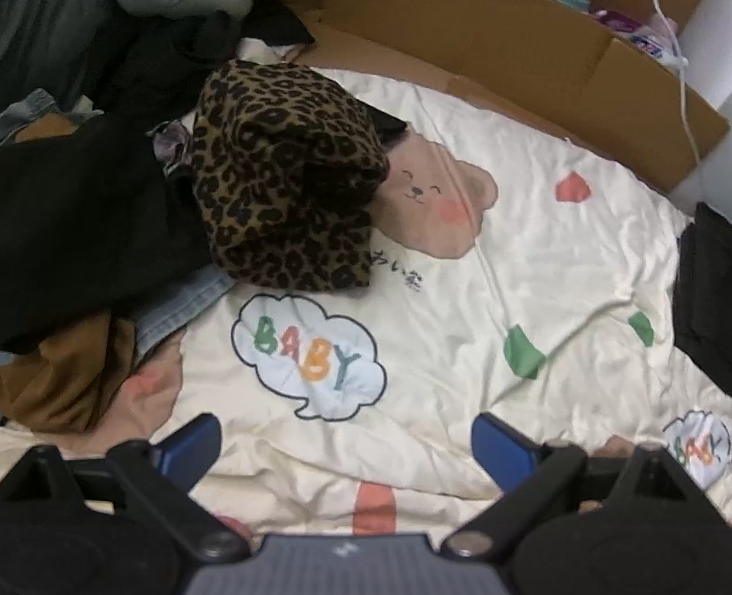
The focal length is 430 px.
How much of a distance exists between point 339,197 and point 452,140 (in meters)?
0.246

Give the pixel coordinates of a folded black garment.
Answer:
[723,304]

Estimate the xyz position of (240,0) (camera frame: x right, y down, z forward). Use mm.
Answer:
(-208, -510, 566)

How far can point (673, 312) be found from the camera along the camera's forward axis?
516mm

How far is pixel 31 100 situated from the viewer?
1.348ft

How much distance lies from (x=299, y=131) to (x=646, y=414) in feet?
1.754

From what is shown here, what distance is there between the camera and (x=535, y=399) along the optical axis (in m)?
0.452

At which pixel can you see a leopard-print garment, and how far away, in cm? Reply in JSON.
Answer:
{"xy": [287, 178], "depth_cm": 38.2}

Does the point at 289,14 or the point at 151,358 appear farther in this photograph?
the point at 289,14

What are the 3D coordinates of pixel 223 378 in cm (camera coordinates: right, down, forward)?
(-15.0, 8.5, 42.0)

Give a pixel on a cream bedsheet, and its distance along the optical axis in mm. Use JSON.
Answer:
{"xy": [551, 258], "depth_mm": 526}

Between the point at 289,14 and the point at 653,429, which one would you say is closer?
the point at 653,429

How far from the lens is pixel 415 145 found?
56.7 cm

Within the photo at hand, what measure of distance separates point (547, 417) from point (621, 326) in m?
0.180

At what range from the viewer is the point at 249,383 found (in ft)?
1.379

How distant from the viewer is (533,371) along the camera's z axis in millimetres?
460

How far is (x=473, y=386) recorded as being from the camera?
1.463 feet

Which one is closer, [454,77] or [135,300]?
[135,300]

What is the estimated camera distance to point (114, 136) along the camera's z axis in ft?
1.267

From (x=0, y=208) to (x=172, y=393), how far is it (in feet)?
0.902
